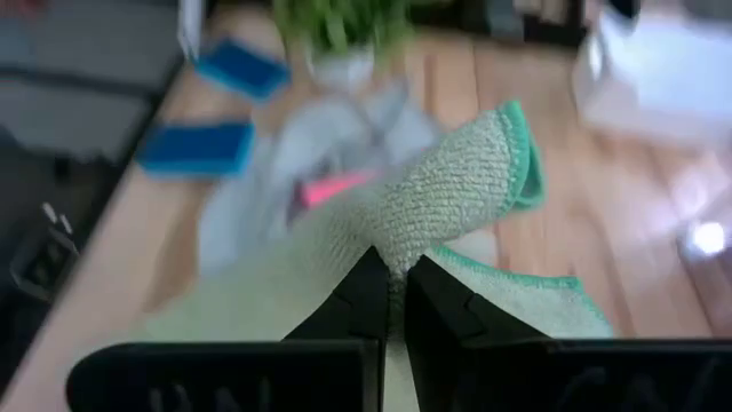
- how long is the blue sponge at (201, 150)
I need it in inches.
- 4.5 inches
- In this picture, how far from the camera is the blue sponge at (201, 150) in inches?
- 14.6 inches
